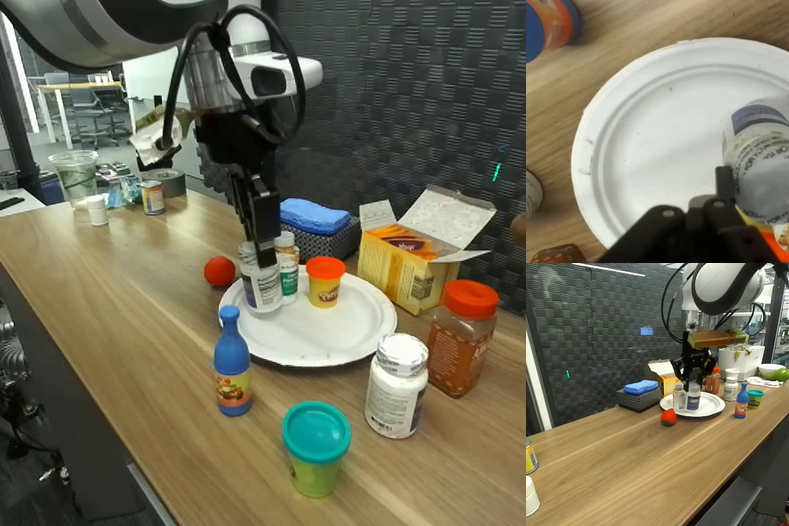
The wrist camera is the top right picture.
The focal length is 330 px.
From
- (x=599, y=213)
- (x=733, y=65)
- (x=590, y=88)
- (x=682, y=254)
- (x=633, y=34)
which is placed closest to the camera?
(x=682, y=254)

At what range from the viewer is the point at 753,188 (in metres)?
0.145

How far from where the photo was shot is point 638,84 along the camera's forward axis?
222 millimetres

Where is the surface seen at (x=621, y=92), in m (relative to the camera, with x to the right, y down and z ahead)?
(-0.023, -0.025, 0.226)

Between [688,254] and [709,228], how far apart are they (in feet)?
0.039

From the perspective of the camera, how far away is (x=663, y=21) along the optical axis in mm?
220

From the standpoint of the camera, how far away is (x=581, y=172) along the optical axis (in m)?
0.255

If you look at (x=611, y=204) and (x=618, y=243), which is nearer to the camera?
(x=618, y=243)

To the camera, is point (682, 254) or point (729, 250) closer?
point (729, 250)

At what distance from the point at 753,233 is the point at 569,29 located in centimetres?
16.9

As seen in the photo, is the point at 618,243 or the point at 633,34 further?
the point at 633,34

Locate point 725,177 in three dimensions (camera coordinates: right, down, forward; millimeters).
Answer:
(31, 21, 148)

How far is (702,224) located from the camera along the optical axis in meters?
0.118

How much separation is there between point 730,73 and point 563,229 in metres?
0.205

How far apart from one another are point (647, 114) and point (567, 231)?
141 mm

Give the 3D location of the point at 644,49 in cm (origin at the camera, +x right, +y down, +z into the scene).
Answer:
(-0.8, -5.5, 23.0)

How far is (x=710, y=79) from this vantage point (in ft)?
0.739

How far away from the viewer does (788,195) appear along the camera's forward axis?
142 millimetres

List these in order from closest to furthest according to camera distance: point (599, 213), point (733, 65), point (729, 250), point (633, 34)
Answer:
point (729, 250) < point (733, 65) < point (633, 34) < point (599, 213)

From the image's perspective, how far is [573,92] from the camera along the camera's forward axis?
0.830 ft

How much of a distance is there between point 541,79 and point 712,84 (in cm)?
12.0

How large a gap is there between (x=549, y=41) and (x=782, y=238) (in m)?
0.168

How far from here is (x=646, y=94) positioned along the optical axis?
0.760ft
